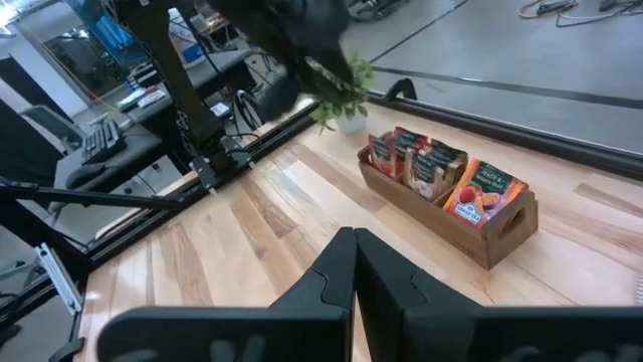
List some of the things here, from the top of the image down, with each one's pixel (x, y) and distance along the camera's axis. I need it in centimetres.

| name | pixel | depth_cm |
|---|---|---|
| black office chair | [68, 134] | 299.9 |
| tea packet | [404, 140] | 48.1 |
| black keyboard | [106, 141] | 114.3 |
| tea packet | [382, 151] | 48.9 |
| black computer mouse | [82, 175] | 97.3 |
| tea packet | [483, 189] | 36.0 |
| brown wooden box | [512, 225] | 34.5 |

